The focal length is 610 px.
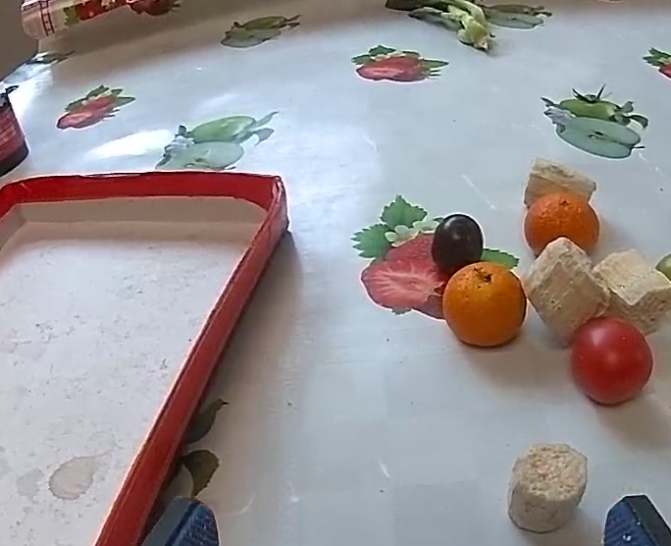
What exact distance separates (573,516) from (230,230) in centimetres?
22.4

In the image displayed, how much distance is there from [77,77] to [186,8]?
0.154 metres

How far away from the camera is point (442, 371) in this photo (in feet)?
0.783

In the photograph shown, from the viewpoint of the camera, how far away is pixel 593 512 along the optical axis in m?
0.183

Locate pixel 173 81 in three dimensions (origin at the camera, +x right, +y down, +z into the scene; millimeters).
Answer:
(-149, -175, 519)

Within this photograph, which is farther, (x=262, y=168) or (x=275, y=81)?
(x=275, y=81)

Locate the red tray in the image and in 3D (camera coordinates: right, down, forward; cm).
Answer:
(222, 325), at (-4.6, 2.0, 24.1)

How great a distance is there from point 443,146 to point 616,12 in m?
0.398

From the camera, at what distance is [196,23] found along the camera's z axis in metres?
0.654

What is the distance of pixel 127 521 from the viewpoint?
6.76 inches

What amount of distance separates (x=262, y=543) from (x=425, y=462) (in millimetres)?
65

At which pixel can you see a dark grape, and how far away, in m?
[457,243], 0.272 m

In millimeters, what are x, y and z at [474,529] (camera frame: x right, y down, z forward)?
(45, 85, 185)

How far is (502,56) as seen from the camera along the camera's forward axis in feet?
1.602

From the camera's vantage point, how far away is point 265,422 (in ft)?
0.754

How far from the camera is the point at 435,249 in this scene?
10.91 inches

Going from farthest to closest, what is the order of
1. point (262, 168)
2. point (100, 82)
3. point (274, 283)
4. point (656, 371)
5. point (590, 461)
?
point (100, 82), point (262, 168), point (274, 283), point (656, 371), point (590, 461)

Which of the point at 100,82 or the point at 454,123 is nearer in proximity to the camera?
the point at 454,123

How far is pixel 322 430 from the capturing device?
8.81 inches
